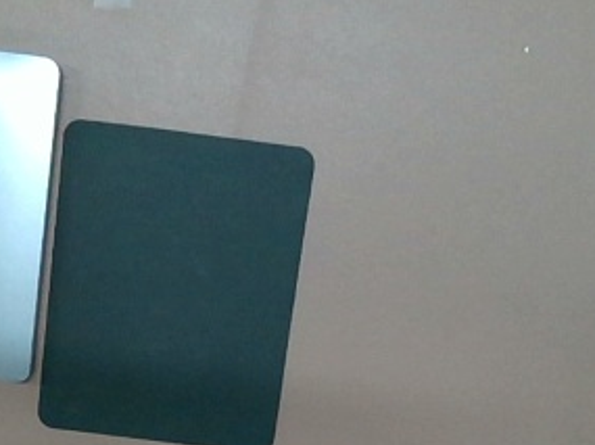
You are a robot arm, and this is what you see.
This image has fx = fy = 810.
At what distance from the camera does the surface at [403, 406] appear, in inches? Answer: 21.8 in
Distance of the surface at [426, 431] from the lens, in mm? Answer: 557 mm
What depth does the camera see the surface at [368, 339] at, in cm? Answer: 54.9 cm
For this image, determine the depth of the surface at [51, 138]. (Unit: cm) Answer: 50.8 cm
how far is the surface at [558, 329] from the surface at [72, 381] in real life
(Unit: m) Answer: 0.330 m
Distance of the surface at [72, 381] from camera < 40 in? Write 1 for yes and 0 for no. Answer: 1
